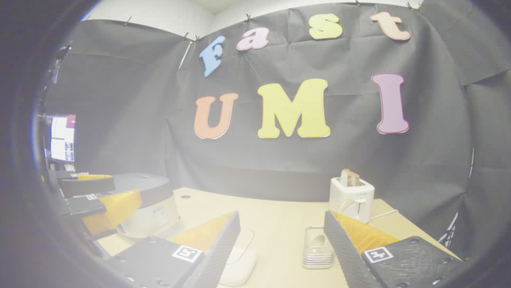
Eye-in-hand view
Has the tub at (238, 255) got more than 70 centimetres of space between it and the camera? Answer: no
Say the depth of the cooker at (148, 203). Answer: approximately 35.1 centimetres
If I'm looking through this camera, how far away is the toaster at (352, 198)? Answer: approximately 44.6 centimetres
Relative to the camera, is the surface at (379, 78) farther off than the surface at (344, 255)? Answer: yes
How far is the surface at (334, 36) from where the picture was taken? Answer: approximately 71.3 centimetres
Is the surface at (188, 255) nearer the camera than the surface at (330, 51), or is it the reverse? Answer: the surface at (188, 255)
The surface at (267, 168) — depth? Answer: approximately 82.8 centimetres
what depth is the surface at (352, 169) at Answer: approximately 65.8 centimetres
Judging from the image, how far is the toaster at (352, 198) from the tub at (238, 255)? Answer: approximately 37.8 centimetres
